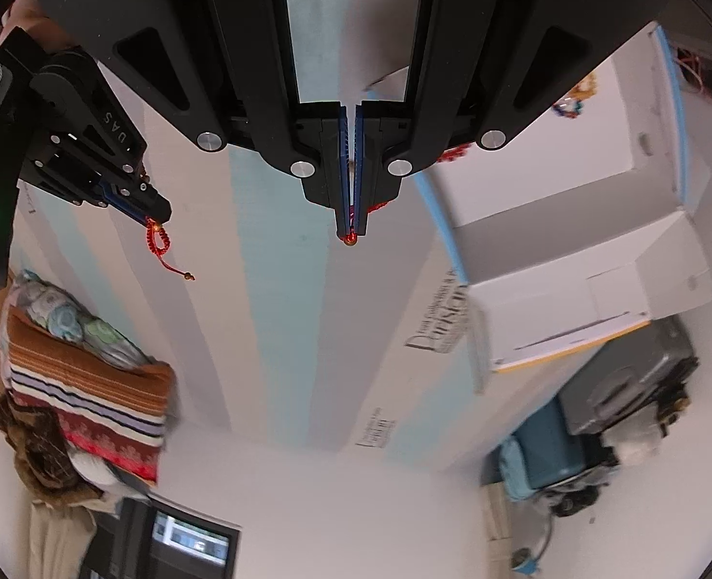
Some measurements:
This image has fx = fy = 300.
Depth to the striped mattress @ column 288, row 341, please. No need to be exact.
64 cm
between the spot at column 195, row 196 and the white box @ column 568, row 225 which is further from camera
the spot at column 195, row 196
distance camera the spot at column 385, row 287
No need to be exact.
49 cm
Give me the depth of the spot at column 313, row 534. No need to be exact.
82 cm
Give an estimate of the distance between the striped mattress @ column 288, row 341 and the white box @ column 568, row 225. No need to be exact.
57 cm
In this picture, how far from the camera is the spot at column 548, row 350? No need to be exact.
44 cm
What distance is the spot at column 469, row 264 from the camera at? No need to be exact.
33 cm
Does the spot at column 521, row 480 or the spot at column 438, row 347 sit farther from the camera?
the spot at column 521, row 480
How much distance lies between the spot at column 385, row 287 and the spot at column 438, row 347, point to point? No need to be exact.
20 cm
